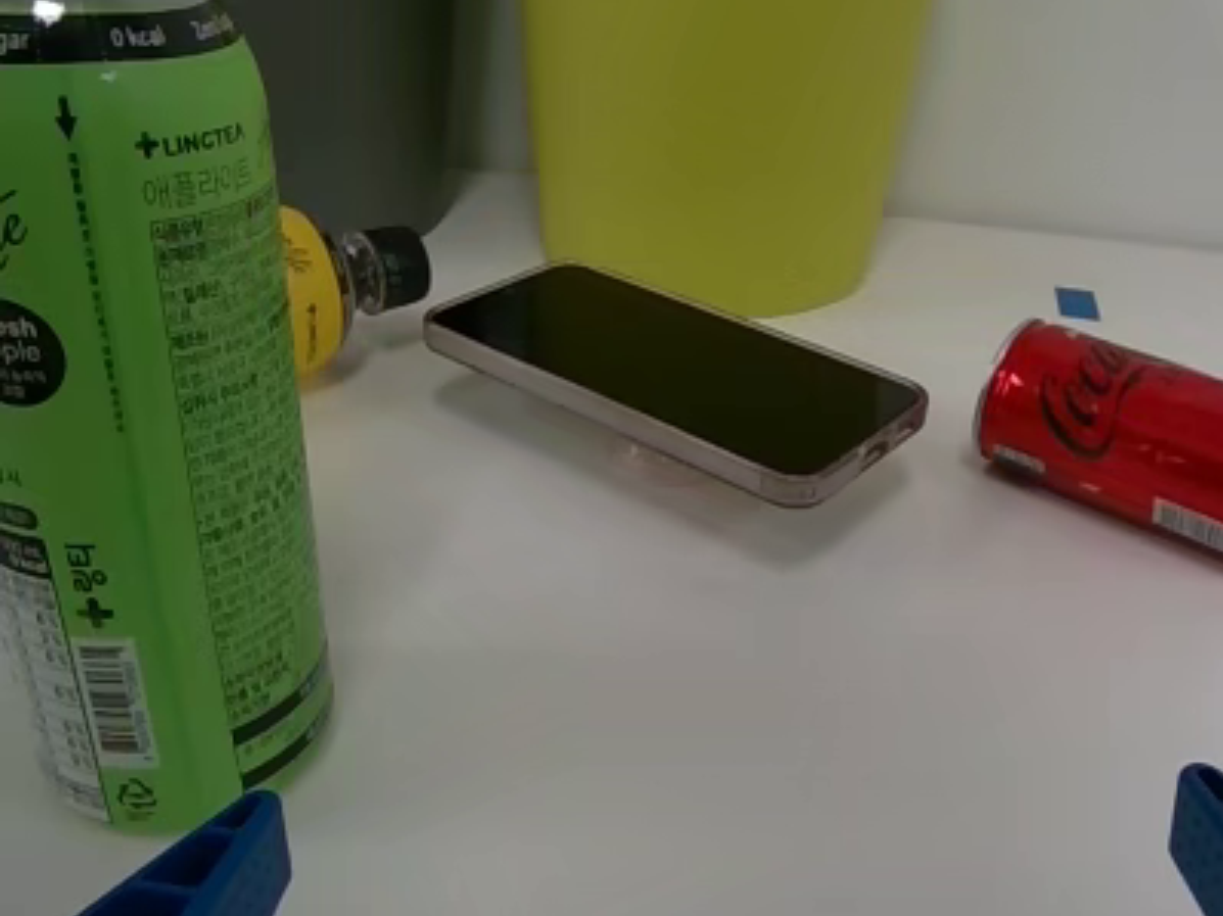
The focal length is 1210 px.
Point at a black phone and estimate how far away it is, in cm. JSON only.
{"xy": [678, 375], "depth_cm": 39.0}
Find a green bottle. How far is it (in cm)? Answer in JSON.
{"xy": [139, 344], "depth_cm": 20.1}
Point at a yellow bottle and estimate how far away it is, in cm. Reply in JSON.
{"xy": [326, 286], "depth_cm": 41.7}
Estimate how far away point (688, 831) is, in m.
0.271
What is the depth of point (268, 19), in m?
0.478
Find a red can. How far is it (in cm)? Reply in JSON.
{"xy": [1160, 439], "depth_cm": 37.3}
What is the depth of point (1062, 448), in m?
0.392
